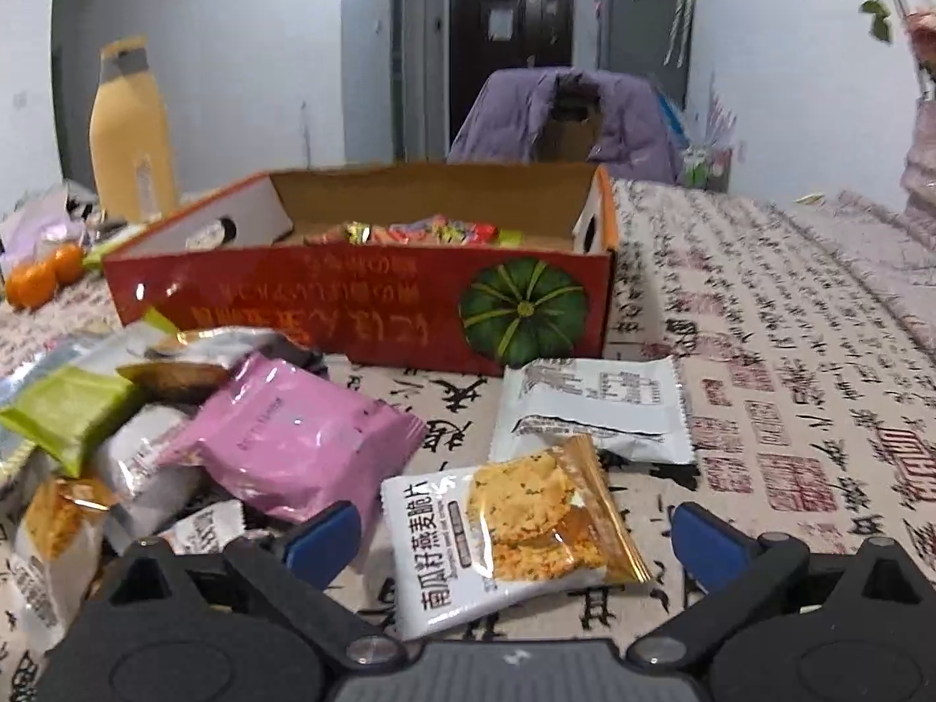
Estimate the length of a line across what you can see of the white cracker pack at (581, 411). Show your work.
Real size ≈ 8.0 cm
Opposite edges: (499, 411), (686, 411)
Size in the image = 686 - 499 = 187 px
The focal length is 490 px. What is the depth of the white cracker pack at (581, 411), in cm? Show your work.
Distance = focal length · real size / size in the image = 490 · 8.0 / 187 = 21.0 cm
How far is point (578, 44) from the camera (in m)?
3.682
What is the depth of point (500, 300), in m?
0.216
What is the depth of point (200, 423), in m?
0.156
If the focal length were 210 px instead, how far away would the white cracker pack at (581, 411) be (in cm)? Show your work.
Distance = focal length · real size / size in the image = 210 · 8.0 / 187 = 9.0 cm
